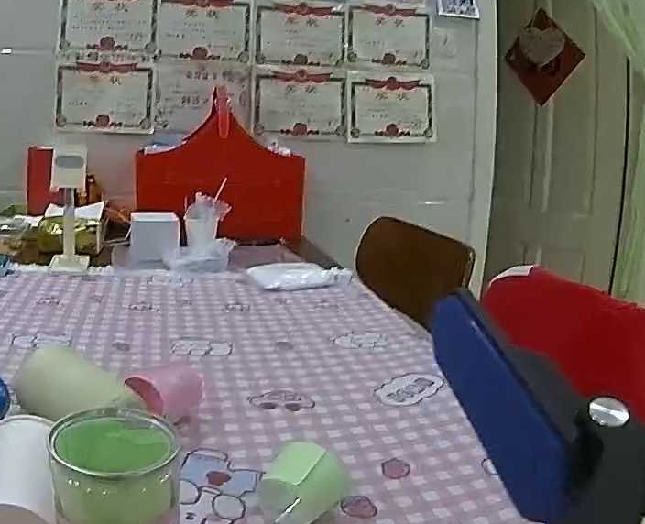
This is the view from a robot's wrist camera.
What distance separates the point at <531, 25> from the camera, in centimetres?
232.5
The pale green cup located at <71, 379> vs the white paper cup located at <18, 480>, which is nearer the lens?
white paper cup
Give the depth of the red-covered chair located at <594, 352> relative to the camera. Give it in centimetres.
72.0
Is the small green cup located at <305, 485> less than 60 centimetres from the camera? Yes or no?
yes
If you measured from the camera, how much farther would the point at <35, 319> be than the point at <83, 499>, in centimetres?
49.2
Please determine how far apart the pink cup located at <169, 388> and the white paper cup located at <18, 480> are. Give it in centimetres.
20.3
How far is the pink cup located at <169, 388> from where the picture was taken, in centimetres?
51.8
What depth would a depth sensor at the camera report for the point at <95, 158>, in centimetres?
144.4
